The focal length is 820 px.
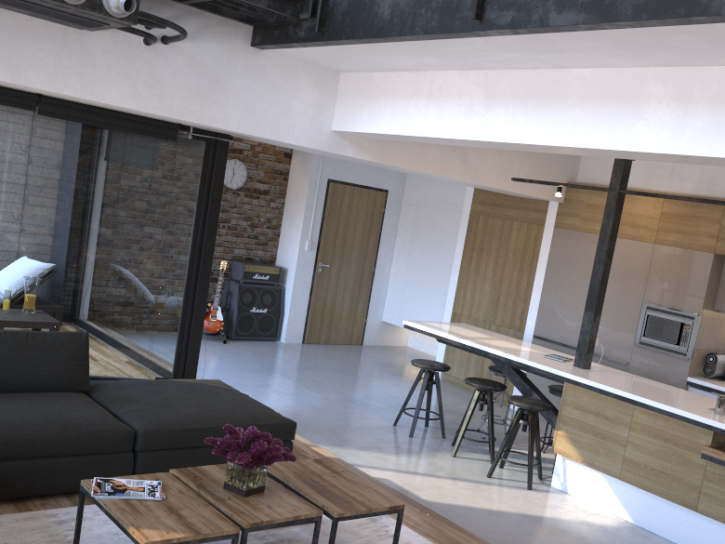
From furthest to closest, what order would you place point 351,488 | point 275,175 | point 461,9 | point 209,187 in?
1. point 275,175
2. point 209,187
3. point 461,9
4. point 351,488

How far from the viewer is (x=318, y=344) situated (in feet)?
35.3

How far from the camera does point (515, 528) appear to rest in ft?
17.2

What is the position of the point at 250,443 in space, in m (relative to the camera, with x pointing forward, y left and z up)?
(3.64, 0.50, -0.76)

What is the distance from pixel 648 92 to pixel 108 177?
3954 millimetres

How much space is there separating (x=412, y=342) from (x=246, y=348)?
9.34 feet

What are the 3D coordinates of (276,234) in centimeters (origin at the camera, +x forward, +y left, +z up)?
(1066, 110, 47)

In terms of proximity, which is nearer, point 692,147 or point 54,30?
point 692,147

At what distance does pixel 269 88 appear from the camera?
20.2 feet

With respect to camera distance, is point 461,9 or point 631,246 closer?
point 461,9

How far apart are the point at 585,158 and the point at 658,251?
1415mm

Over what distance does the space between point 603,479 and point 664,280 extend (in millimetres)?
2373

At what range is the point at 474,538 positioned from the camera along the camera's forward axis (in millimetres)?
4704

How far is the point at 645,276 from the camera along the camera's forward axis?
7651 mm

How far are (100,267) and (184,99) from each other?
1.52 metres

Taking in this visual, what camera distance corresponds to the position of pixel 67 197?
20.5 ft

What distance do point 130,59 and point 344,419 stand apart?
3.47 m

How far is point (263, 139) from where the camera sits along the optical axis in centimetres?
635

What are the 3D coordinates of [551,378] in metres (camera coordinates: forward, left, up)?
(6.68, -1.55, -0.87)

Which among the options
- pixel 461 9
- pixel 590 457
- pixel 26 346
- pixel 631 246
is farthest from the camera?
pixel 631 246

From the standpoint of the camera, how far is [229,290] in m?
10.2

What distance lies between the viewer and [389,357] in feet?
34.9
